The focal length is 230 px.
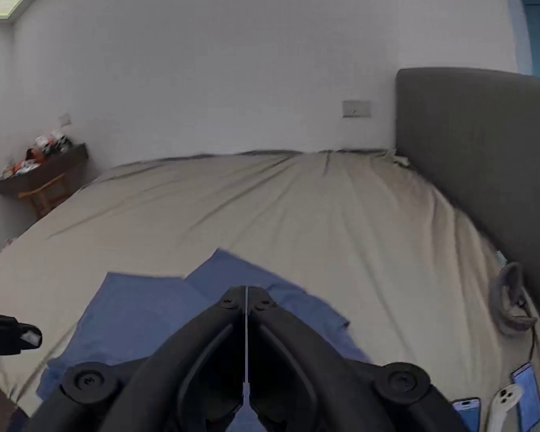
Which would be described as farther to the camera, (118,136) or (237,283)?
(118,136)

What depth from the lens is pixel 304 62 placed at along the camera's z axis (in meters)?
1.038

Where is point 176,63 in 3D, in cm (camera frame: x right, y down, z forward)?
(-53.6, -90.1, 105.0)

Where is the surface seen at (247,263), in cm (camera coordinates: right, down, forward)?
(-5.6, 12.1, 56.2)

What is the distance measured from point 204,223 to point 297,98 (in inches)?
35.33

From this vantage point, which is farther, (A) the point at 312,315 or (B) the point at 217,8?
(B) the point at 217,8

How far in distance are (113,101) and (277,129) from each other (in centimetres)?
116.0

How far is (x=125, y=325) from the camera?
0.392m

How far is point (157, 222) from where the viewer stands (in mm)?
738

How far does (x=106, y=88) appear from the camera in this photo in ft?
3.645

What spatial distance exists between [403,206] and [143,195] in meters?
1.095

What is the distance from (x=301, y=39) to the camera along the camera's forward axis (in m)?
0.967

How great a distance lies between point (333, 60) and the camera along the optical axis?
3.344 feet

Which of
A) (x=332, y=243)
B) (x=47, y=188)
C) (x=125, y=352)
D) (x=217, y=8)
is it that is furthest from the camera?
(x=47, y=188)

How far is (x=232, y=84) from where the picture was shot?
1.125m

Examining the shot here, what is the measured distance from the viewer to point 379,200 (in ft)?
2.548

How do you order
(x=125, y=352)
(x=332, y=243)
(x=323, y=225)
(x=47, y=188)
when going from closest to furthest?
(x=125, y=352) < (x=332, y=243) < (x=323, y=225) < (x=47, y=188)

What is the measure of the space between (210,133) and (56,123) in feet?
4.932

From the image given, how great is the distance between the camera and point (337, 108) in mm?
1169

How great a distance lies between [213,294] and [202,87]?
1.166 meters

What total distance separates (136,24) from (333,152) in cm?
150.0

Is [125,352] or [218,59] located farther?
[218,59]

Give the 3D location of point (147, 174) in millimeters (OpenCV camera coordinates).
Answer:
(-723, -239, 1187)
